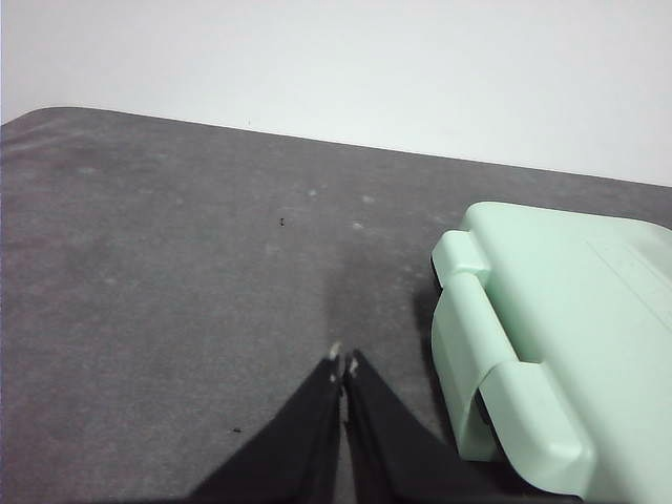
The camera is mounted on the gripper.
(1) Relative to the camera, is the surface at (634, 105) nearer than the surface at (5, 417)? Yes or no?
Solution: No.
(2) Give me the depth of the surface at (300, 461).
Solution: 73 mm.
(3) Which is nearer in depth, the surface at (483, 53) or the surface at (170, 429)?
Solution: The surface at (170, 429).
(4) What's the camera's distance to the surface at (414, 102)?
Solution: 686 mm.
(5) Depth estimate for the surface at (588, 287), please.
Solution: 261 mm.
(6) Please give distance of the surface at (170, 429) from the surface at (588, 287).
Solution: 235 mm.
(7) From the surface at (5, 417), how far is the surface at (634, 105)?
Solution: 811 mm.
